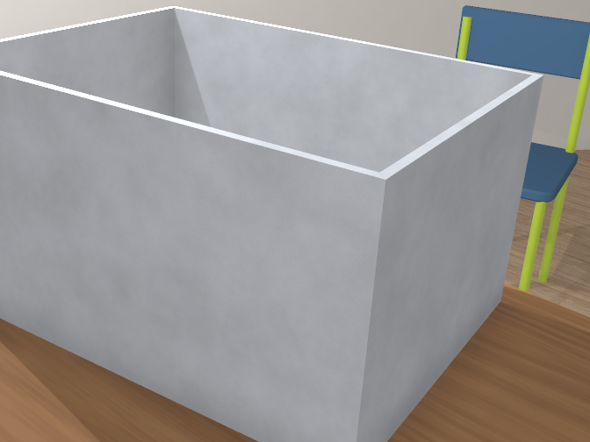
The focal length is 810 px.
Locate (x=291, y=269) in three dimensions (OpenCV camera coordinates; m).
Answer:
(-0.002, 0.030, 0.502)

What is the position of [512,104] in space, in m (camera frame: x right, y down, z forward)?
(0.166, -0.089, 0.620)

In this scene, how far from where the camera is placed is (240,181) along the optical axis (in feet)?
1.642

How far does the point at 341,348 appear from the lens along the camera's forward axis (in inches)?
19.76

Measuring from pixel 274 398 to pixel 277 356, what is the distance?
35mm

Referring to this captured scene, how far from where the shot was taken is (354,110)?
2.554 feet

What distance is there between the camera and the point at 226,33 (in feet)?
2.718

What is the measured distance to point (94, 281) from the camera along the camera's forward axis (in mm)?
610

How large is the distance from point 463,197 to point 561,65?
79.53 inches

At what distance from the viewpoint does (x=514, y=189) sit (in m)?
0.698

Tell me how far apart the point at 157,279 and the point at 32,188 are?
0.422ft

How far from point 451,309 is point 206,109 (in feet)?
1.242

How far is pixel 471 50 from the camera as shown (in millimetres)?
2535

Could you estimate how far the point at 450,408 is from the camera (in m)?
0.619

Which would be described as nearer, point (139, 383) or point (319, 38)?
point (139, 383)

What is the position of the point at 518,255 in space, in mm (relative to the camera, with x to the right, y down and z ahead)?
(790, 123, 2862)

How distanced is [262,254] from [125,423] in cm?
17.5

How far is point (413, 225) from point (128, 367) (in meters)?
0.259

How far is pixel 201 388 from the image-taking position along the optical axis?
58.5 cm

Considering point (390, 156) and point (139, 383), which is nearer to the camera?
point (139, 383)
